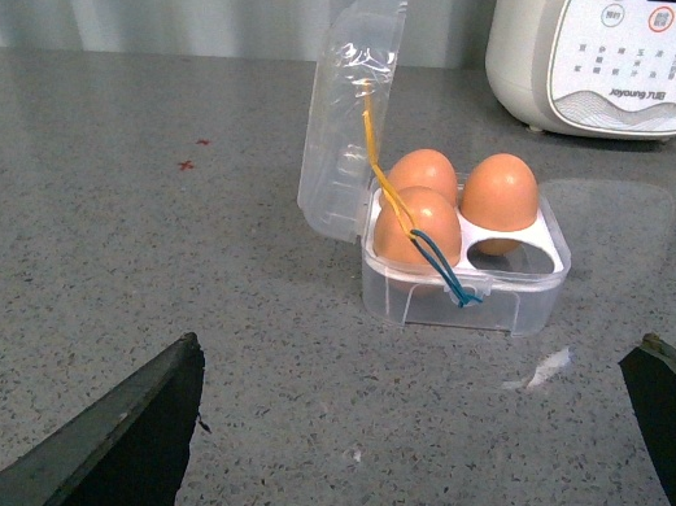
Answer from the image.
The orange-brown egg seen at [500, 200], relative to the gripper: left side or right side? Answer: right
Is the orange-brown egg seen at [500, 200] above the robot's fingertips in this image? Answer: yes
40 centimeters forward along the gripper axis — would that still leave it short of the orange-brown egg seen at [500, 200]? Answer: no
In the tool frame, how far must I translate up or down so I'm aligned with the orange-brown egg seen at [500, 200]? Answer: down: 4.4 centimeters
